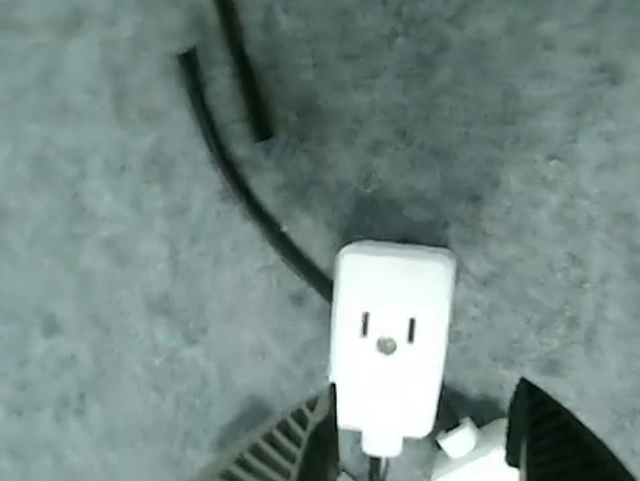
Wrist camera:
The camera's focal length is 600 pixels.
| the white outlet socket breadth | 1.3 in |
